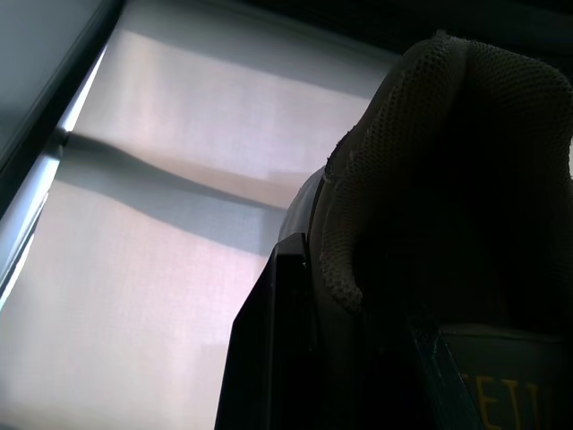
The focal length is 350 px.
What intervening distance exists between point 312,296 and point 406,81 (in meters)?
0.05

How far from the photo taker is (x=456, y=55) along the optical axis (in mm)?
70

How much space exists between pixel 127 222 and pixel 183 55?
450 mm

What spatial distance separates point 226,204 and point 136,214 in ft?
0.66

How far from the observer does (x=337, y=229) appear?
7.5 cm

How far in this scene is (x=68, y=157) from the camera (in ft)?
2.61

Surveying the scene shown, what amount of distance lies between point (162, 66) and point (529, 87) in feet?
3.13

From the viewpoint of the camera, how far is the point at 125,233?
2.546 feet

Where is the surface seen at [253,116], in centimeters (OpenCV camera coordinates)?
(-9.1, -24.8, 90.4)

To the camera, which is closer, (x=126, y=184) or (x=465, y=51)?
(x=465, y=51)

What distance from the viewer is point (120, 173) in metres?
0.81

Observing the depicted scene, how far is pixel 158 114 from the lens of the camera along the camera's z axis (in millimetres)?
856

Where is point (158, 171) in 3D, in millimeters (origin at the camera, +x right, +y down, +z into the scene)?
(-308, -99, 824)

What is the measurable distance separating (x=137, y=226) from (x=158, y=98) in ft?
1.06

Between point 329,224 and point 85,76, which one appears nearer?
point 329,224

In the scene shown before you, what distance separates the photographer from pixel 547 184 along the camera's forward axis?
86 mm

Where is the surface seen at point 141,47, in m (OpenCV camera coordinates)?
(-0.376, -0.422, 0.884)

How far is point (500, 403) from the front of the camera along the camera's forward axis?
81 mm

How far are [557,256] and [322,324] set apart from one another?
0.232 feet

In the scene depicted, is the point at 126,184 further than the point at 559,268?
Yes

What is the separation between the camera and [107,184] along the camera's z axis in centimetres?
79.6
